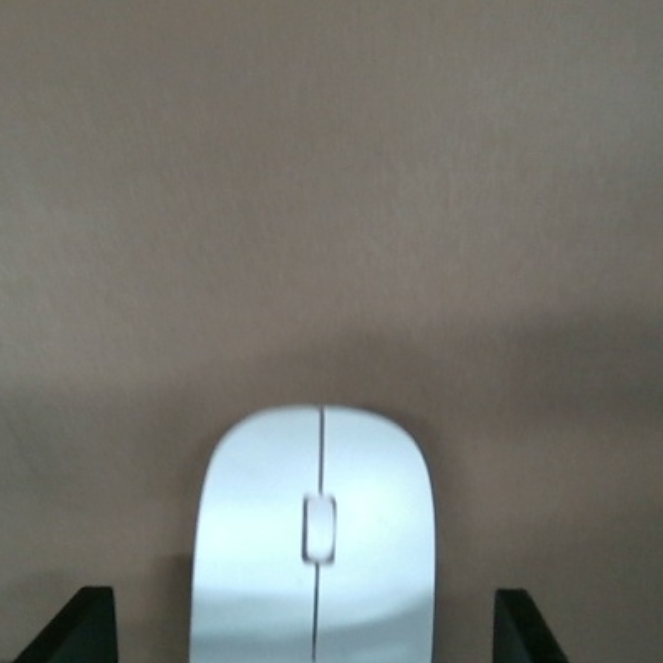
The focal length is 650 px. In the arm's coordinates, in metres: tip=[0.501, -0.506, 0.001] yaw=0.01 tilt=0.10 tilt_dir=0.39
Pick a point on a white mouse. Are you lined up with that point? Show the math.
White mouse: pixel (311, 596)
Where the gripper would land: (305, 629)
Error right in the image ≈ 0.001 m
Error up in the image ≈ 0.015 m
Image right, in the arm's axes = (cos(yaw), sin(yaw)) = (cos(0.01), sin(0.01)) = (1.000, 0.010)
Image up, in the arm's axes = (-sin(yaw), cos(yaw)) = (-0.010, 1.000)
Move = error right * image right + error up * image up = 0.001 * (1.000, 0.010) + 0.015 * (-0.010, 1.000) = (0.001, 0.015) m
Goal = tip + move = (0.501, -0.506) + (0.001, 0.015) = (0.502, -0.491) m
Length of the move = sqrt(0.001^2 + 0.015^2) = 0.015 m
Lined up (within 0.02 m)? 0.015 < 0.02, so yes
